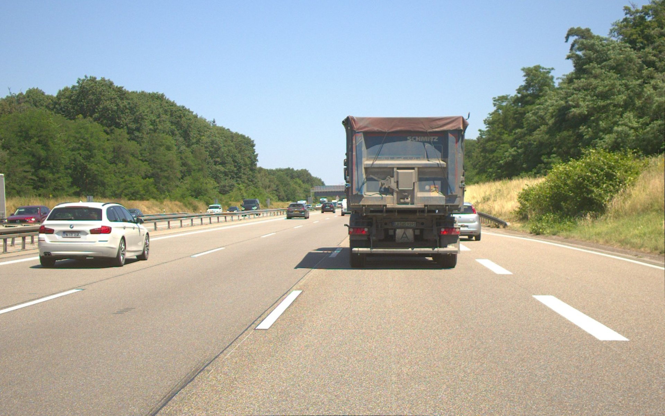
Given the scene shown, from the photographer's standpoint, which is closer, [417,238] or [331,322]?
[331,322]

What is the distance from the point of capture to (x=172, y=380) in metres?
10.2

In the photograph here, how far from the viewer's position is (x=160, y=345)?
1262cm

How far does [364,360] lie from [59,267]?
16838mm

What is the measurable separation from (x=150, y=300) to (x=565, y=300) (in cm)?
635

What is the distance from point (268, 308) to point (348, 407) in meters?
8.17

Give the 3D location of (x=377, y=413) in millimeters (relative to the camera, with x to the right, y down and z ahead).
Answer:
(343, 1513, 8628)

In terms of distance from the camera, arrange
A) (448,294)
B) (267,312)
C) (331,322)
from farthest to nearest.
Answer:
(448,294)
(267,312)
(331,322)

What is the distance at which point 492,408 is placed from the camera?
8918mm

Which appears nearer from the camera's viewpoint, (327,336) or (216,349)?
(216,349)

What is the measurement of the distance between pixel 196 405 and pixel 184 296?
10151 mm

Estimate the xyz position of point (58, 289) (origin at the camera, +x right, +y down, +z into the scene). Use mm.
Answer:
(-4682, 1470, 20448)

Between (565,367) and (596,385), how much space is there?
1040 mm

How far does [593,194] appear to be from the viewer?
52.7m

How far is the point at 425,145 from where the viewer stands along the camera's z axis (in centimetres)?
2448

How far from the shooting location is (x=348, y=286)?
69.3 ft

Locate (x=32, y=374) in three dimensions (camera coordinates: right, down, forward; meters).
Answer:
(-2.65, 1.50, 10.56)

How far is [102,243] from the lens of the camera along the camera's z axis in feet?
80.9

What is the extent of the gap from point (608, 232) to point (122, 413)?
118ft

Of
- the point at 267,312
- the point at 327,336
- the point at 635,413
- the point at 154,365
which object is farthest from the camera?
the point at 267,312

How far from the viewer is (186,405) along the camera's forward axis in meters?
8.97

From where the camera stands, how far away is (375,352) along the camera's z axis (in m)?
12.0

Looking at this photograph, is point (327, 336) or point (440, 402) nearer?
point (440, 402)
